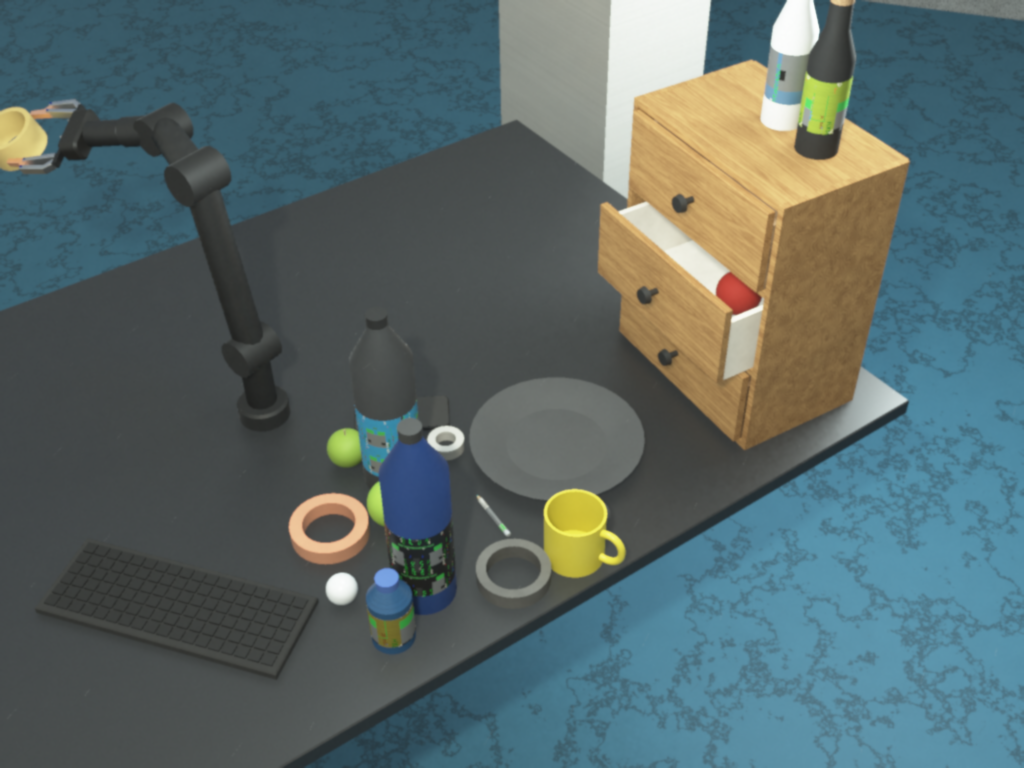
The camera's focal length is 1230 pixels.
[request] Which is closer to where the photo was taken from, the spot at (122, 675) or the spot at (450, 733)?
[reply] the spot at (122, 675)
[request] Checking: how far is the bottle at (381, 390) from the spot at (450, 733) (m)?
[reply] 0.97 m
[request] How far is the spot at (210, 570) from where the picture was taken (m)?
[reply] 1.70 m
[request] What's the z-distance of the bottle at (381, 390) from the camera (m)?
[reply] 1.67 m
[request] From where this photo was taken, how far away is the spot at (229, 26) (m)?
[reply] 4.62 m
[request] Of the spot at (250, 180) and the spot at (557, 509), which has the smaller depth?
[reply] the spot at (557, 509)
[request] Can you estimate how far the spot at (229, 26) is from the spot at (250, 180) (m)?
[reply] 1.09 m
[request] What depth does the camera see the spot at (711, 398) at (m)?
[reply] 1.88 m
